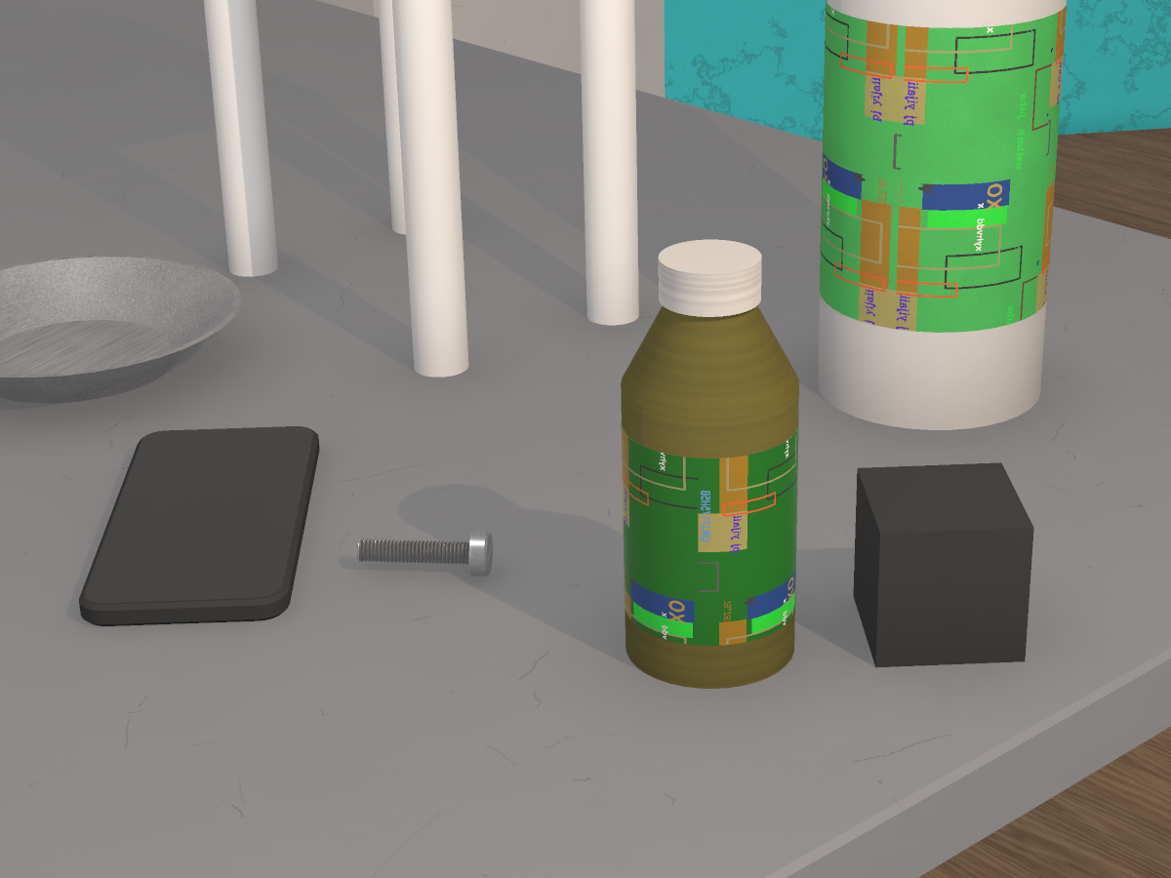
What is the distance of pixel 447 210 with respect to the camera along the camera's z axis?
0.87 metres

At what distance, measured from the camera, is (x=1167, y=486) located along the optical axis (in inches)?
31.01

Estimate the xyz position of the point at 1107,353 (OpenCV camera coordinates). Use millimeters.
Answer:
(214, -35, 903)

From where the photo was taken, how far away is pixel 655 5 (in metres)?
2.01

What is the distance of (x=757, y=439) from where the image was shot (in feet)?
2.09

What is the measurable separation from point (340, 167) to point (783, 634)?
0.57 m

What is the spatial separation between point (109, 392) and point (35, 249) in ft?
0.66

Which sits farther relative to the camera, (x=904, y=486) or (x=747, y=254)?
(x=904, y=486)

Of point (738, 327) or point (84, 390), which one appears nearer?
point (738, 327)

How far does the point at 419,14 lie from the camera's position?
835mm

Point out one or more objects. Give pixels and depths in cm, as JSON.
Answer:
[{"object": "cube", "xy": [942, 565], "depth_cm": 66.2}, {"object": "phone", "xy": [204, 528], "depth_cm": 75.6}]

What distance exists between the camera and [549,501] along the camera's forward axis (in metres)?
0.79

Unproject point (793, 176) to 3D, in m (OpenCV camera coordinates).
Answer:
(0.107, -0.135, 1.131)

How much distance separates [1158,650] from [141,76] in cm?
85.1

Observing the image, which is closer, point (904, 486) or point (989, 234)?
point (904, 486)

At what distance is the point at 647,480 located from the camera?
0.65 metres

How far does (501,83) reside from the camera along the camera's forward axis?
131.1 cm

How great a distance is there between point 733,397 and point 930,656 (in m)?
0.11
